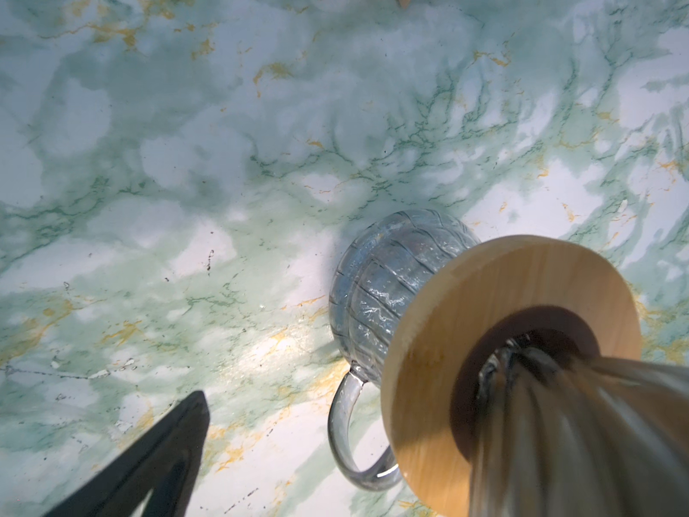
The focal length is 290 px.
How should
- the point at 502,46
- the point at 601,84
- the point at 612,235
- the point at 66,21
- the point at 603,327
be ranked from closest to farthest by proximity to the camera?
the point at 603,327
the point at 66,21
the point at 502,46
the point at 601,84
the point at 612,235

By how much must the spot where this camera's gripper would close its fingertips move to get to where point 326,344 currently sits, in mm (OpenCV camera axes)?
(-12, 10, 105)

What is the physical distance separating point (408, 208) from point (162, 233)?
0.496 ft

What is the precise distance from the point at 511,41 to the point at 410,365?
0.676ft

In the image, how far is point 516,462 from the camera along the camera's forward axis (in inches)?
3.27

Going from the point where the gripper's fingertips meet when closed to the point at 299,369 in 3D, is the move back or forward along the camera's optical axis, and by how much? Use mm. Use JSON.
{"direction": "forward", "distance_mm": 106}

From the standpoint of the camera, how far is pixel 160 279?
0.17 meters

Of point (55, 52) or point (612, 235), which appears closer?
point (55, 52)

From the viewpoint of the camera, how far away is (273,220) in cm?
17.7

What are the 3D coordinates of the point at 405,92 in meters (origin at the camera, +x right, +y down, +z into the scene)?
(0.038, -0.097, 0.174)

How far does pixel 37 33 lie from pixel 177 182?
0.281 ft

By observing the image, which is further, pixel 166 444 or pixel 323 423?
pixel 323 423

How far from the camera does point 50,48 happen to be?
0.14m

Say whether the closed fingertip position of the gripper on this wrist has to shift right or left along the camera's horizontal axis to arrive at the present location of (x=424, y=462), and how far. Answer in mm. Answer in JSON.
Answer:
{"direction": "right", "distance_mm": 26}

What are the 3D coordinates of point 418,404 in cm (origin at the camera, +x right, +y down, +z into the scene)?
(2.3, 4.3, 9.4)

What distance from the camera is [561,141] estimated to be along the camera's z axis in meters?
0.20

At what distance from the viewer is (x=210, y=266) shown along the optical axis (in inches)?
6.91

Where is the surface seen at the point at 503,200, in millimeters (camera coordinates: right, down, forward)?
(114, -39, 205)

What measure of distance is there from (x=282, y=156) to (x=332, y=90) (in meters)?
0.05

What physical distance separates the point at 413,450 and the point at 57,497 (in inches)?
9.08

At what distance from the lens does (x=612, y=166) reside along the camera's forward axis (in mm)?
218

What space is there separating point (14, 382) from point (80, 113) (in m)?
0.14

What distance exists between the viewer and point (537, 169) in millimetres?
205

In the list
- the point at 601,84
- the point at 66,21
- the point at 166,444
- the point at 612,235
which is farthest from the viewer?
the point at 612,235

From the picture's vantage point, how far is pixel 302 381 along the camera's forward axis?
0.674ft

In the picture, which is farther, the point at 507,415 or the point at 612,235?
the point at 612,235

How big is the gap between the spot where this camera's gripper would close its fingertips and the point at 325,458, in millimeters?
157
